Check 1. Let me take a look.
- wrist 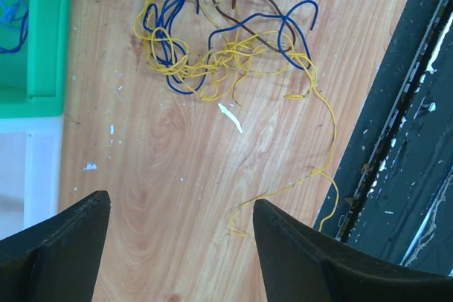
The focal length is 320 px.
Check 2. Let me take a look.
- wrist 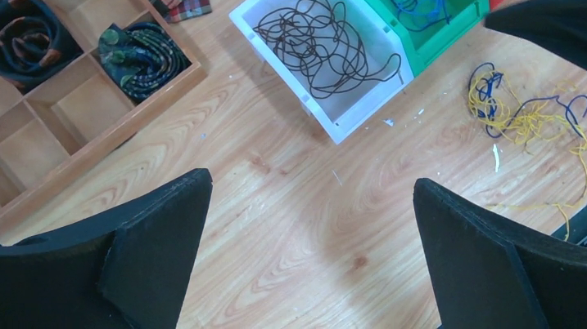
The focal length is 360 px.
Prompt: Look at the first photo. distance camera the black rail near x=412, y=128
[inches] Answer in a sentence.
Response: The estimated depth of the black rail near x=412, y=128 from the camera is 11.3 in.

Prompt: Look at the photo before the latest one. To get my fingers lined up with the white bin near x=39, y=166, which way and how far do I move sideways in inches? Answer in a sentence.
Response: To be in line with the white bin near x=39, y=166, the fingertips should slide 4.6 in to the left.

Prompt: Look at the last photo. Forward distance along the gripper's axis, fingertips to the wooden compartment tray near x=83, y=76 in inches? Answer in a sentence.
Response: In the gripper's forward direction, the gap from the tips to the wooden compartment tray near x=83, y=76 measures 9.4 in.

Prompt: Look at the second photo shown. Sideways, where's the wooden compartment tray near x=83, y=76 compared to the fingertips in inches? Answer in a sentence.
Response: Taken left-right from the claw, the wooden compartment tray near x=83, y=76 is located 11.0 in to the left.

